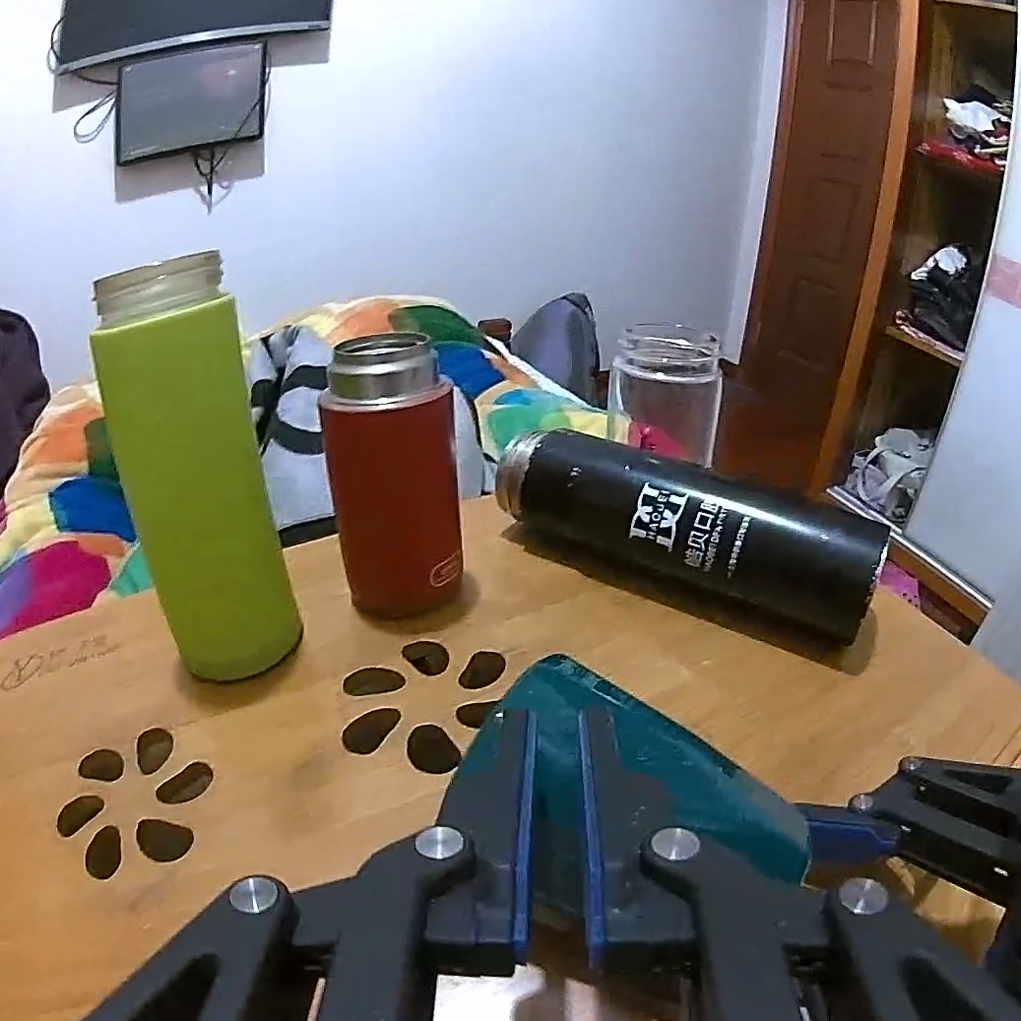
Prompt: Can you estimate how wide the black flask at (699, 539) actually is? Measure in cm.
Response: 5.9 centimeters.

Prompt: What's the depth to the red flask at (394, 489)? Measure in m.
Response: 0.251 meters.

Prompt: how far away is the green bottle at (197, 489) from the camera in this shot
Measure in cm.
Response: 20.1 centimeters.

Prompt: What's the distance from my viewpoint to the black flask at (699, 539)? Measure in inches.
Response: 11.1 inches.

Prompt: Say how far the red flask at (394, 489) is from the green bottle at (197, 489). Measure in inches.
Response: 3.3 inches.

